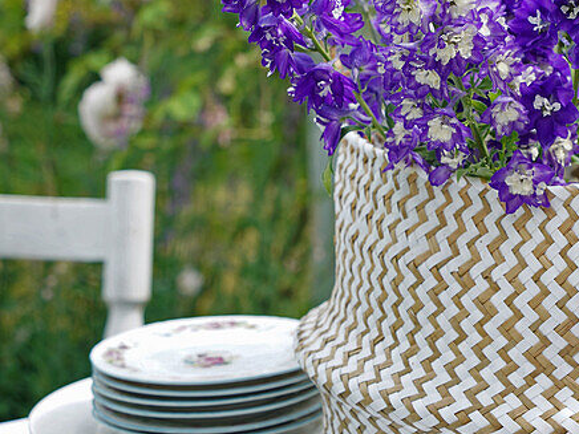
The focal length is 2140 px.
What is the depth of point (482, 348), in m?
1.35
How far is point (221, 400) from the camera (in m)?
1.58
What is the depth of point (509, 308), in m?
1.34
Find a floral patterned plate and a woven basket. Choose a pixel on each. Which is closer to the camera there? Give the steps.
Floral patterned plate: at (201, 351), depth ≈ 168.5 cm
Woven basket: at (549, 360), depth ≈ 133.9 cm
Depths: 133.9 < 168.5
Closer to the camera: woven basket
